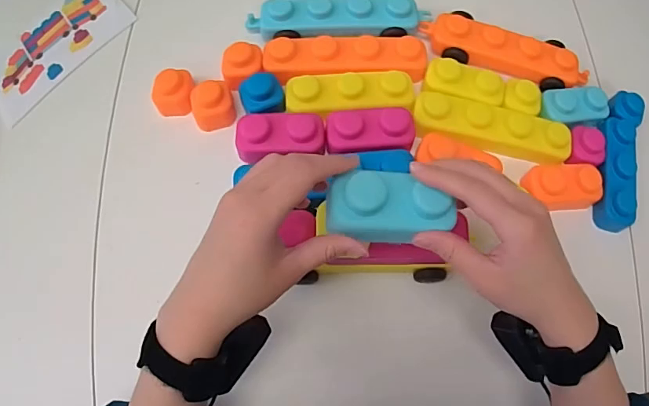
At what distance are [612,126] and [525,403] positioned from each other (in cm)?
32.5

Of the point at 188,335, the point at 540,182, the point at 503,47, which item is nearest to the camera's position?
the point at 188,335

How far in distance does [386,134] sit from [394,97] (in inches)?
1.66

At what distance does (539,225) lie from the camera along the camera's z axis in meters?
0.292

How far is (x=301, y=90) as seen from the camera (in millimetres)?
482

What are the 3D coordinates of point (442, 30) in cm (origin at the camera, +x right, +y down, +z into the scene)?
(13.0, -20.0, 51.8)

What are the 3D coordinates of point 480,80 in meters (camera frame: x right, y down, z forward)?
(0.165, -0.135, 0.490)

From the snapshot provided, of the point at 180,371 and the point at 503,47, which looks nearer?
the point at 180,371

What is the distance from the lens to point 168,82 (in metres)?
0.485

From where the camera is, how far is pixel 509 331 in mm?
357

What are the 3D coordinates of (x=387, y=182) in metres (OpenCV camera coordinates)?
(0.042, -0.014, 0.323)

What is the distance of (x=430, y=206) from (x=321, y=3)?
310 millimetres

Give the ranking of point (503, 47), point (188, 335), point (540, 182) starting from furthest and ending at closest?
1. point (503, 47)
2. point (540, 182)
3. point (188, 335)

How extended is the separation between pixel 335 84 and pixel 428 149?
0.115 metres

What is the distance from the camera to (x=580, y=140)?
47.5 centimetres

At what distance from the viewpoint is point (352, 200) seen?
315mm

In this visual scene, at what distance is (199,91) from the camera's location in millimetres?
482

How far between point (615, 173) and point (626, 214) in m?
0.048

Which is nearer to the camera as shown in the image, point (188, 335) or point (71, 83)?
point (188, 335)

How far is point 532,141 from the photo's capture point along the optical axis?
47.2cm

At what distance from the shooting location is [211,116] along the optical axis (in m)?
0.483

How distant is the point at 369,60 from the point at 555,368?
35.1 cm
